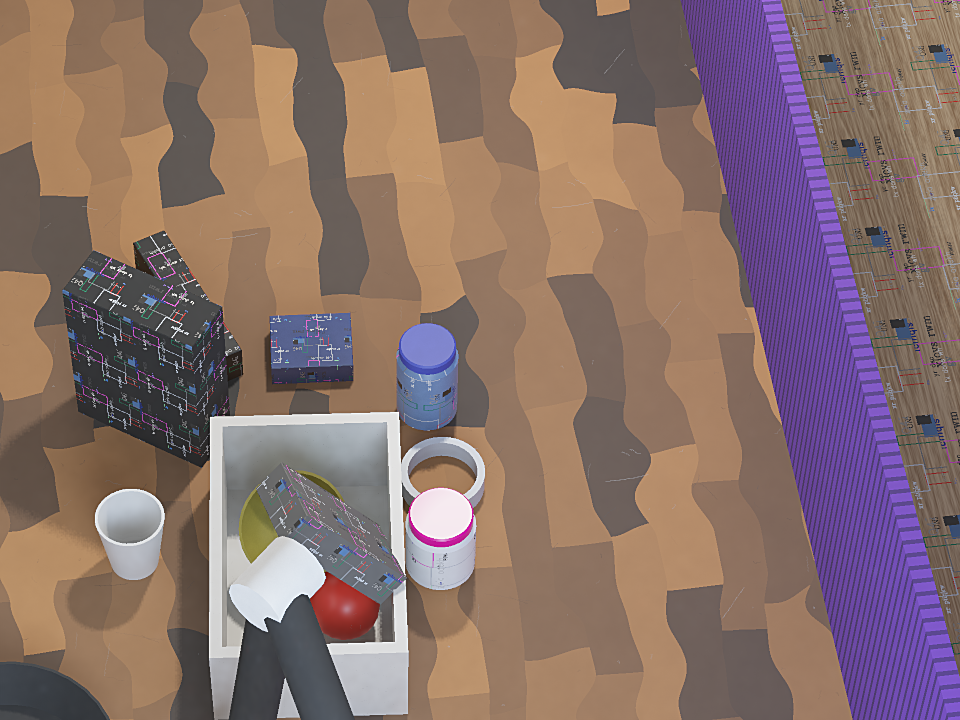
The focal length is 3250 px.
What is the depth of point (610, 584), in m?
3.462
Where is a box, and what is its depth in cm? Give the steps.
Location: (146, 356)
Edge pixels: (66, 321), (228, 394)
Apparent size = √((228 - 66)² + (394 - 321)²) = 178 px
Actual size ≈ 19.4 cm
Distance = focal length · actual size / apparent size = 3250 · 19.4 / 178 = 354.2 cm
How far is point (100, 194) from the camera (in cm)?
377.5
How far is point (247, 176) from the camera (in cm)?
379.6
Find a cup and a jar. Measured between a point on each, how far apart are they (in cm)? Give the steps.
Cup: pixel (131, 532), depth ≈ 347.0 cm
Jar: pixel (440, 539), depth ≈ 337.8 cm
Gap across the image ≈ 33.1 cm
Depth gap = 347.0 - 337.8 = 9.2 cm
Distance = √(gap across the image² + depth gap²) = √(33.1² + 9.2²) = 34.4 cm
